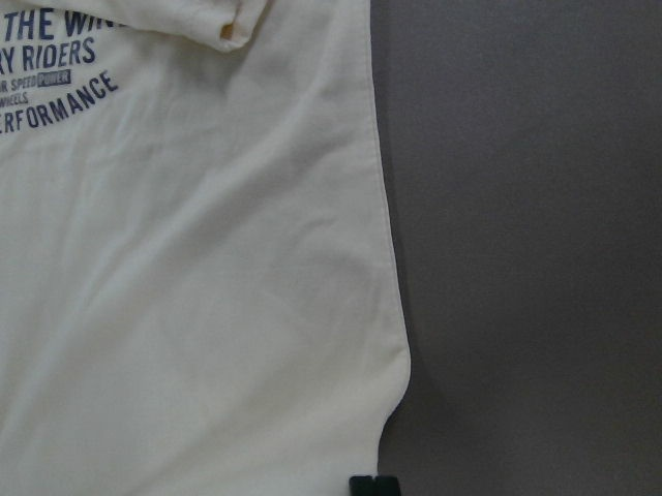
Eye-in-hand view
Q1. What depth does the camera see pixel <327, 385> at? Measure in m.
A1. The depth is 0.212 m.

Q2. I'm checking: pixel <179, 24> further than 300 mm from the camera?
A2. nope

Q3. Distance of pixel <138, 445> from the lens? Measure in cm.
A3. 22.4 cm from the camera.

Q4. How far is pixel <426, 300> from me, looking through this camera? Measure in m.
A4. Maybe 0.208 m.

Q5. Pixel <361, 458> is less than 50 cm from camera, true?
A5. yep

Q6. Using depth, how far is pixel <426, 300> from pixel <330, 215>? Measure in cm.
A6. Roughly 5.6 cm in a straight line.

